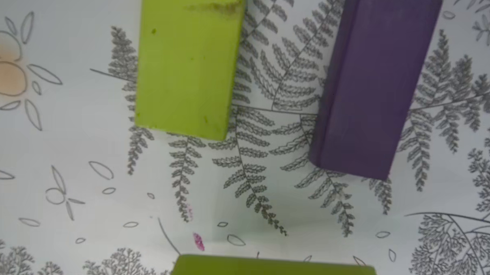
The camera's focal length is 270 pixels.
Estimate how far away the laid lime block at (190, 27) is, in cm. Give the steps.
Real size ≈ 3.0 cm
Edges: (140, 24), (240, 31)
Apparent size = √((240 − 140)² + (31 − 24)²) = 100 px
Distance = focal length × real size / apparent size = 270 × 3.0 / 100 = 8.1 cm
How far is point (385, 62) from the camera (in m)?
0.09
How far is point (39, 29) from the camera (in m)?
0.09
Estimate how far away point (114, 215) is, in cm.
11.0
